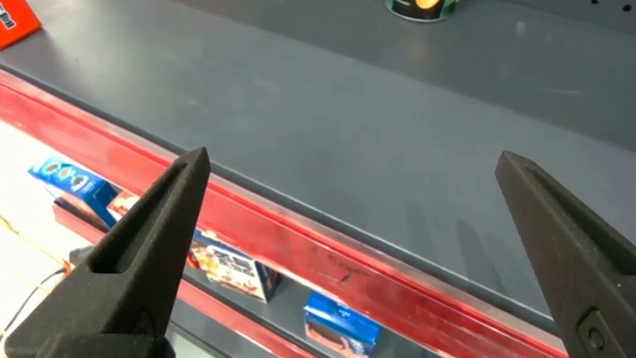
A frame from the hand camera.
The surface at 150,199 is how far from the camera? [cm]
9.5
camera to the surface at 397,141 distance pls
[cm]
20.5
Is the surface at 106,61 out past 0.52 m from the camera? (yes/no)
No
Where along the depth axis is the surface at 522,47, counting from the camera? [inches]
10.2
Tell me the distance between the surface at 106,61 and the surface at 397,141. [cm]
18.8
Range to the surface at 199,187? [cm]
11.4
